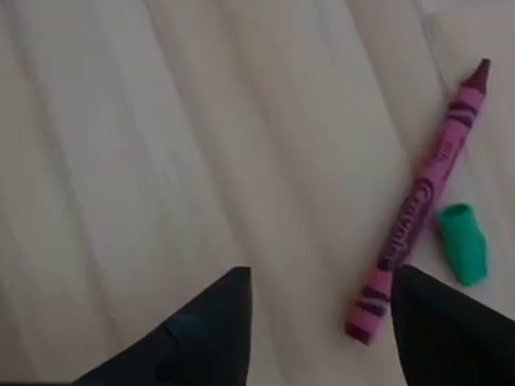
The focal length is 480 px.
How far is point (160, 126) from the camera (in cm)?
13.5
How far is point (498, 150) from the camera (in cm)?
14.8
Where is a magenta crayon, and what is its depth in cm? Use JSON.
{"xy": [418, 207], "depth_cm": 14.0}
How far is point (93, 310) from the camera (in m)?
0.128
